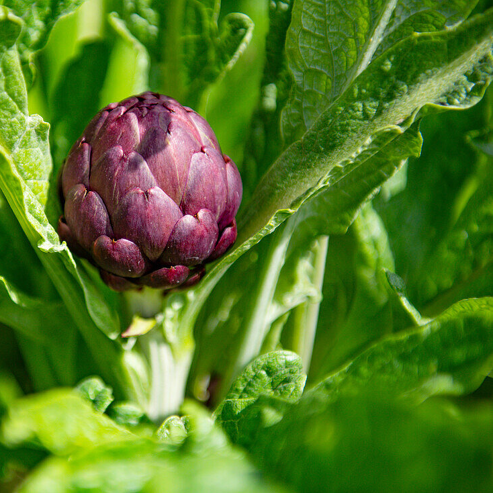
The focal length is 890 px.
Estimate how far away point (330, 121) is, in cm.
37.3
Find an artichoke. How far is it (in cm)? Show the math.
Position in the image: (150, 194)
Endpoints: (139, 95), (157, 287)
Apparent span = sqrt((157 - 139)**2 + (287 - 95)**2) = 193 px
Real span ~ 8.0 cm
Distance = focal length * real span / apparent span = 890 * 8.0 / 193 = 36.9 cm
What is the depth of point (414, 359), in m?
0.34
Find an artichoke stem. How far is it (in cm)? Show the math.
Position in the image: (164, 375)
Endpoints: (160, 330), (168, 416)
Apparent span = sqrt((168 - 160)**2 + (416 - 330)**2) = 86 px
Real span ~ 4.1 cm
Distance = focal length * real span / apparent span = 890 * 4.1 / 86 = 42.4 cm
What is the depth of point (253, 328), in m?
0.43
